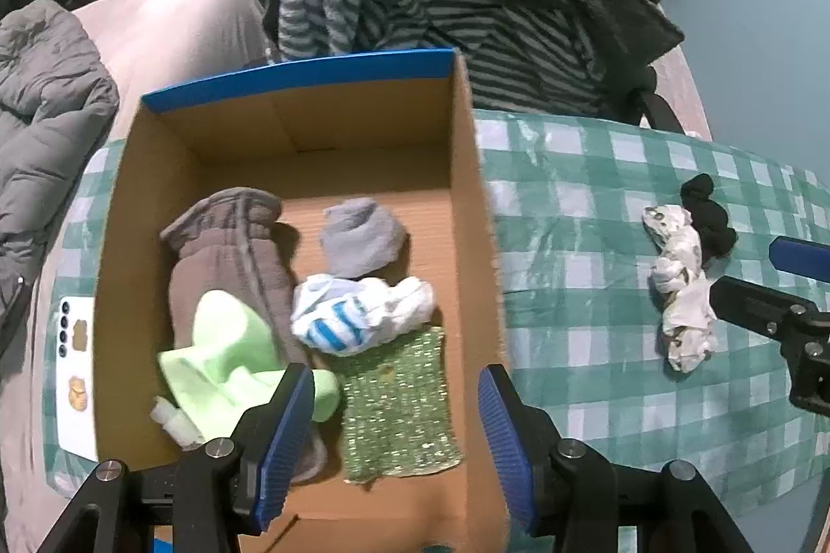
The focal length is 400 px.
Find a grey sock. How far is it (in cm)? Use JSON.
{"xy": [361, 239], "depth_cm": 25.5}
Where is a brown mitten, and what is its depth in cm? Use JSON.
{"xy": [229, 255], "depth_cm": 24.8}
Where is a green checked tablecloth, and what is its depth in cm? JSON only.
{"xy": [589, 236], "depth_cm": 29.2}
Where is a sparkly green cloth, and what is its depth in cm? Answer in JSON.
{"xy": [399, 409], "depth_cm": 25.6}
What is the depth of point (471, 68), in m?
0.472
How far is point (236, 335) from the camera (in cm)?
22.4
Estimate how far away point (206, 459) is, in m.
0.070
